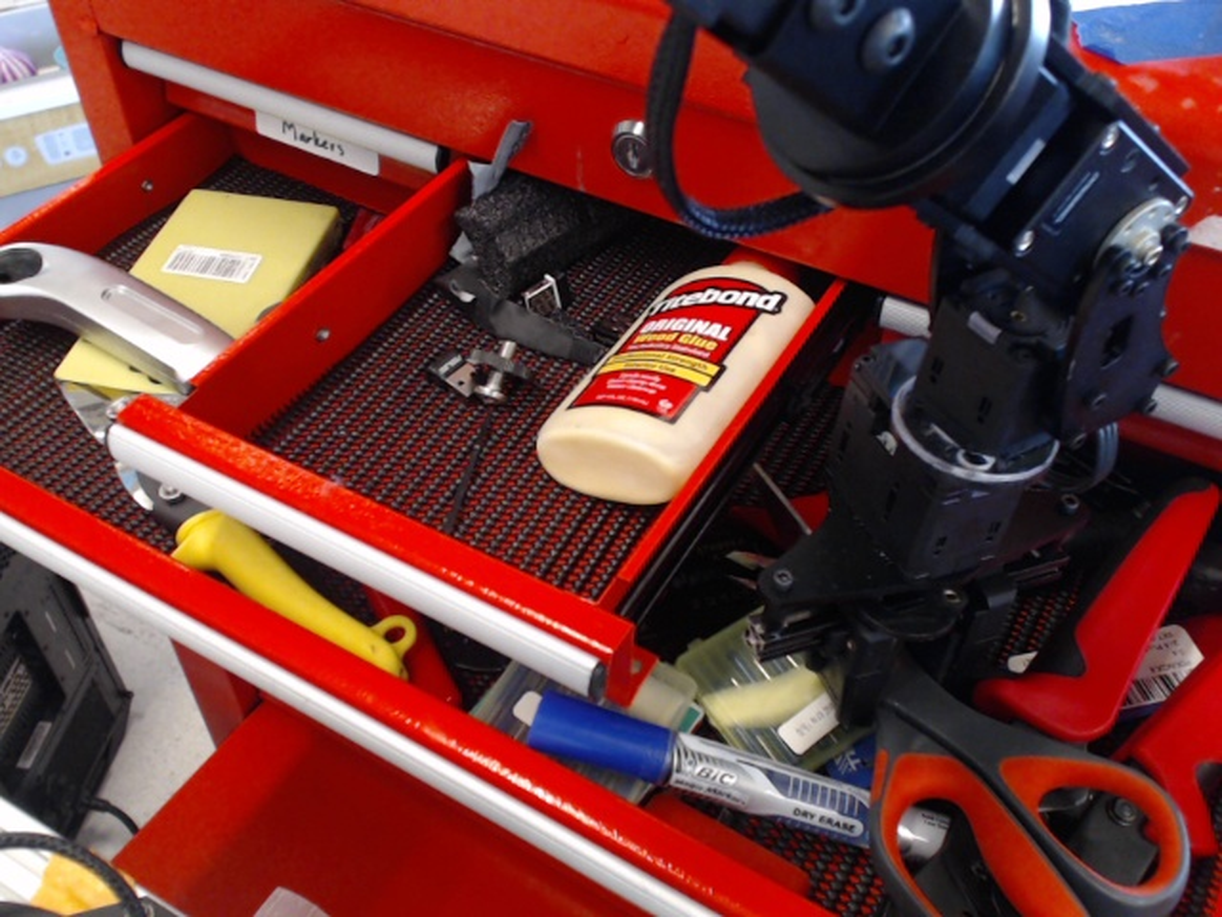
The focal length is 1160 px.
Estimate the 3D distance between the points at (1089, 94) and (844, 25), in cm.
7.7
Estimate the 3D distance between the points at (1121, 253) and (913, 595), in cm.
13.0
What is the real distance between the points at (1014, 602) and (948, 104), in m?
0.197
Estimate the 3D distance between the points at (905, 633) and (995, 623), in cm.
3.9
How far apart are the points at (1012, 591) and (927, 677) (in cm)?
4.9
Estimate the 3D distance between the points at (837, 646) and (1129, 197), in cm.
14.9
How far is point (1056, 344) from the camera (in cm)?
25.0
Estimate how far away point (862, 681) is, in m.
0.324
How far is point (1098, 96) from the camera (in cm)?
19.9
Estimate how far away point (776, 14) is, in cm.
14.7
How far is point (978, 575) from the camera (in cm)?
32.7
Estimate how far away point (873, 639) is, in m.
0.310
